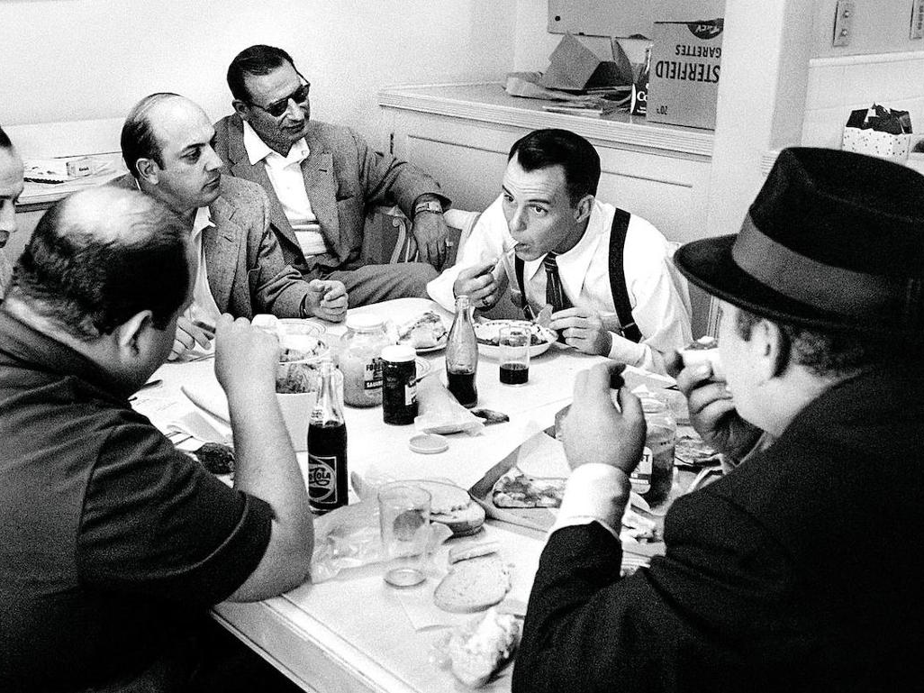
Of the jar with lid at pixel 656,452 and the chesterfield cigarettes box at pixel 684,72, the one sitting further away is the chesterfield cigarettes box.
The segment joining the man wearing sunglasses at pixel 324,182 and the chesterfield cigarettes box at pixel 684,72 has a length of 1.02 m.
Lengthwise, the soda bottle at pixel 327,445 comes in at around 0.23 m.
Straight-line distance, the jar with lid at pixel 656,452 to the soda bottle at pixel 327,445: 0.52 m.
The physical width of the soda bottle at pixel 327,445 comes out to 0.06 m.
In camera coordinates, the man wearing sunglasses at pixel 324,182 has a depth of 4.67 m.
